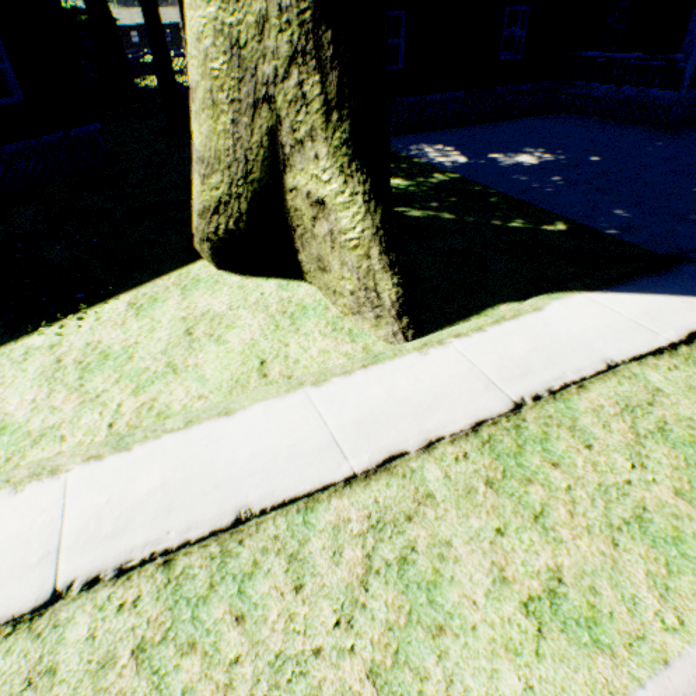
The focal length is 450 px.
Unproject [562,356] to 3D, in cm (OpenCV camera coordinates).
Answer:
(235, 7, 499)

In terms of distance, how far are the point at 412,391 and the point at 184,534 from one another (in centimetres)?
240

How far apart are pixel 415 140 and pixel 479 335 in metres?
10.8

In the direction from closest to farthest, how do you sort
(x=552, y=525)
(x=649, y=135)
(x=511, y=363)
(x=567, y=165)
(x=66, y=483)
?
(x=552, y=525)
(x=66, y=483)
(x=511, y=363)
(x=567, y=165)
(x=649, y=135)

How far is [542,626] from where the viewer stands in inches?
116

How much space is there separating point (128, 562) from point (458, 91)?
55.6 ft

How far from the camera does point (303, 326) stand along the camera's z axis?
5.78 meters

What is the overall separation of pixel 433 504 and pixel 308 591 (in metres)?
1.11

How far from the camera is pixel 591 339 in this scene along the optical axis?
17.1 feet

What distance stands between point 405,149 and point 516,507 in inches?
472

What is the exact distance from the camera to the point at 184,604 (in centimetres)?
310

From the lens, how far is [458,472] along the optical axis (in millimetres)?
3839

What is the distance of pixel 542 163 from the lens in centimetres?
1138

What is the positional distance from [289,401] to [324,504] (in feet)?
4.04

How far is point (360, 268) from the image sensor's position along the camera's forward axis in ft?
17.9

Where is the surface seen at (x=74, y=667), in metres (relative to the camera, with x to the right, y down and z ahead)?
(-1.63, 1.89, 2.84)

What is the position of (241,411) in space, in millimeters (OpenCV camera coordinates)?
(-1053, 602, 4482)

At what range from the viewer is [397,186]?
33.5ft

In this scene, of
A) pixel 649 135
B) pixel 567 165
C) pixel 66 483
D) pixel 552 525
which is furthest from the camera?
pixel 649 135

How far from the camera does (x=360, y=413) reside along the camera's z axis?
14.5 feet

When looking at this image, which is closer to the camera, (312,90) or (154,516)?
(154,516)

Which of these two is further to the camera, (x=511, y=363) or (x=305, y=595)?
(x=511, y=363)

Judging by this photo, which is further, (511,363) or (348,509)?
(511,363)
